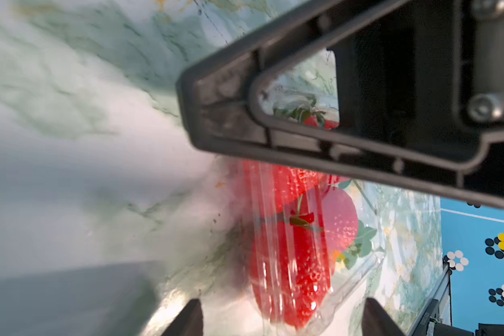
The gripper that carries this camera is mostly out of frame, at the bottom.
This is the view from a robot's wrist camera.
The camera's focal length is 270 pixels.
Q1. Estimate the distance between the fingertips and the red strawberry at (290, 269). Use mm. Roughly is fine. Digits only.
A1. 26

